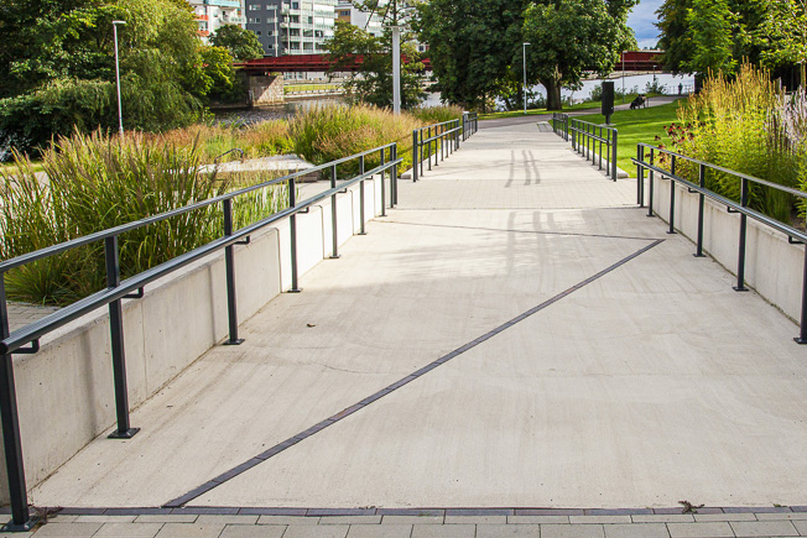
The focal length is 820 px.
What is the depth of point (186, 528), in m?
2.938
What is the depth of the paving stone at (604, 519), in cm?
303.1
